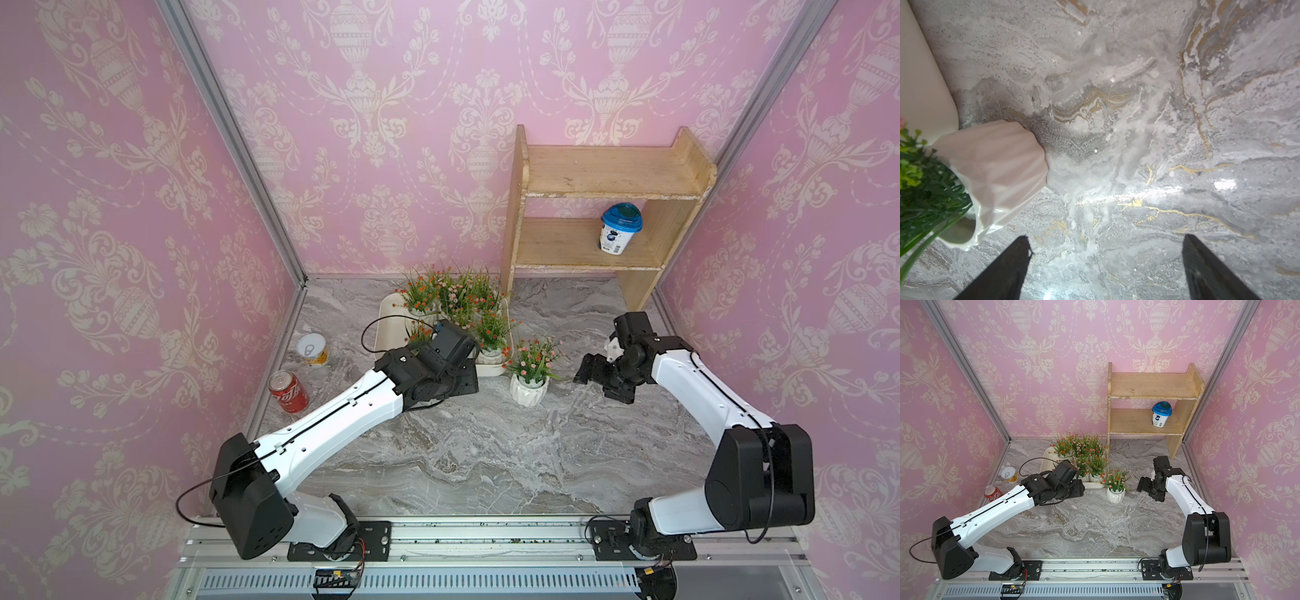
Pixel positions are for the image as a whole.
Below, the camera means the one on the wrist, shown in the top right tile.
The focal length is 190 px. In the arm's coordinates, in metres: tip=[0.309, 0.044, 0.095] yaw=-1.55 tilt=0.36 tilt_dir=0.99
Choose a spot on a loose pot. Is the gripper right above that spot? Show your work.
Loose pot: at (997, 172)
Spot straight below the gripper: (1132, 172)
Error right in the picture ≈ -0.097 m
Error up in the picture ≈ 0.012 m
Picture right, in the arm's axes = (cos(yaw), sin(yaw)) = (cos(-1.55), sin(-1.55)) = (0.021, -1.000)
Picture up, in the arm's axes = (-sin(yaw), cos(yaw)) = (1.000, 0.021)
Move = error right * picture right + error up * picture up = -0.097 * (0.021, -1.000) + 0.012 * (1.000, 0.021) = (0.010, 0.097) m
Target = tip + move = (0.309, 0.044) + (0.010, 0.097) = (0.319, 0.141) m
Length of the move = sqrt(0.010^2 + 0.097^2) = 0.098 m
Lined up (within 0.02 m)? 0.098 >= 0.02, so no
